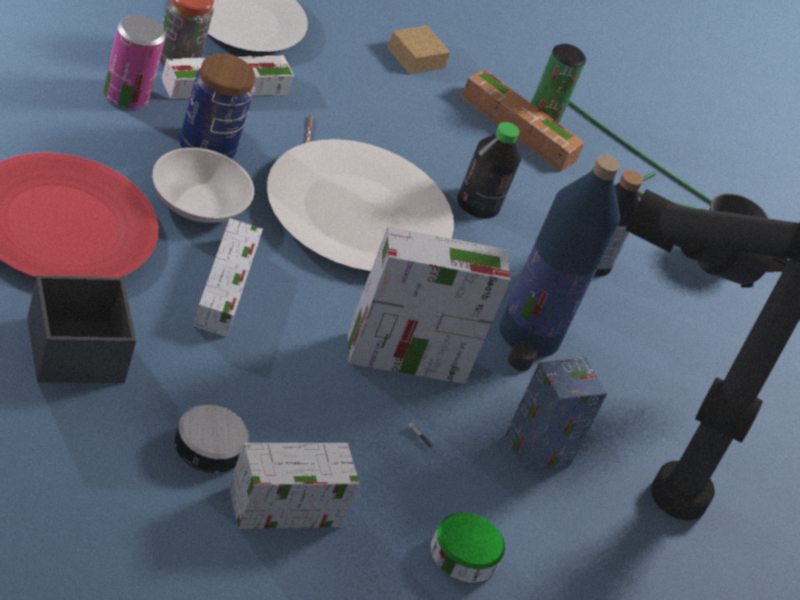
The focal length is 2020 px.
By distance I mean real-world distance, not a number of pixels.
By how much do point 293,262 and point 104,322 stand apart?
301mm

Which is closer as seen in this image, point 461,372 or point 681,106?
point 461,372

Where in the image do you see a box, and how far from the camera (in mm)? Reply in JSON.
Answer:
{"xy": [555, 413], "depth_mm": 2480}

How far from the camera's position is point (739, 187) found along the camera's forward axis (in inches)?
122.65

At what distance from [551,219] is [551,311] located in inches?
5.34

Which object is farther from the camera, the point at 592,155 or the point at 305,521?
the point at 592,155

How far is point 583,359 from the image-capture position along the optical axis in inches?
99.34

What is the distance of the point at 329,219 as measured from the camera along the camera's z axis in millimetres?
2786

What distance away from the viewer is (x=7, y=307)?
2.50 meters

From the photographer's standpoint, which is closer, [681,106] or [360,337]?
[360,337]

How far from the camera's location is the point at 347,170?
112.98 inches

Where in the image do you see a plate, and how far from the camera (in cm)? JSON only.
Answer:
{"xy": [72, 217], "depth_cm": 264.6}

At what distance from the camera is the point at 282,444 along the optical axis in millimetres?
2358

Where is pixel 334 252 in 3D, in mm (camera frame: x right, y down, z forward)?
(-88, -64, 2725)

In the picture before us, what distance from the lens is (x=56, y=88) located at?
2.83m

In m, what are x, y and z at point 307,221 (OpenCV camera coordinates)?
(-0.127, -0.107, 2.767)

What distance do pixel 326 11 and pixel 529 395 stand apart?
0.88 m

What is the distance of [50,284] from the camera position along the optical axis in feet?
8.07

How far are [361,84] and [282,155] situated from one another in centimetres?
25.9
